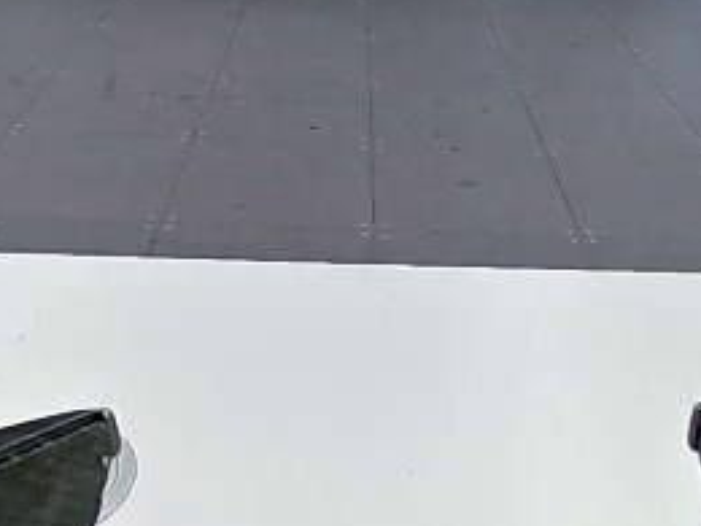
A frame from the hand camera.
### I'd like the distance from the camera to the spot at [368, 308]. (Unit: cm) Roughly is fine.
36

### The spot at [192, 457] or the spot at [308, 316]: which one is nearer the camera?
spot at [192, 457]

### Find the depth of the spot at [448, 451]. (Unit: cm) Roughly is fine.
28

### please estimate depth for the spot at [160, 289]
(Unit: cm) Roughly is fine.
36

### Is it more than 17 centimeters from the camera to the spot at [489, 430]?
Yep.

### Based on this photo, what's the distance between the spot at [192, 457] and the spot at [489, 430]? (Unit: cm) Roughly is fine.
11

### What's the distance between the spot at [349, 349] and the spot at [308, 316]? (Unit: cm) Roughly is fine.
3

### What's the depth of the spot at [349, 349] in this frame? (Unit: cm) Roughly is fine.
33

